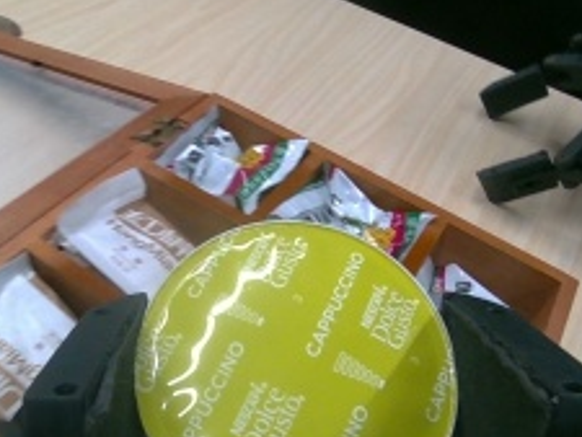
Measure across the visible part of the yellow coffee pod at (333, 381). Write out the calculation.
Real size ~ 5.0 cm
Opposite edges: (138, 381), (453, 381)
Size in pixels = 453 - 138 = 315 px
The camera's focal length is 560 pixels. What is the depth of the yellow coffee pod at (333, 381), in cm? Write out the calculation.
Distance = focal length * real size / size in pixels = 560 * 5.0 / 315 = 8.9 cm
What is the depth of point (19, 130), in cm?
32.5
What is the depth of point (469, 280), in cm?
25.7
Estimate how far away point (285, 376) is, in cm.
8.7
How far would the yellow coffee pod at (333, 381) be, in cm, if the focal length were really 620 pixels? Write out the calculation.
Distance = focal length * real size / size in pixels = 620 * 5.0 / 315 = 9.8 cm
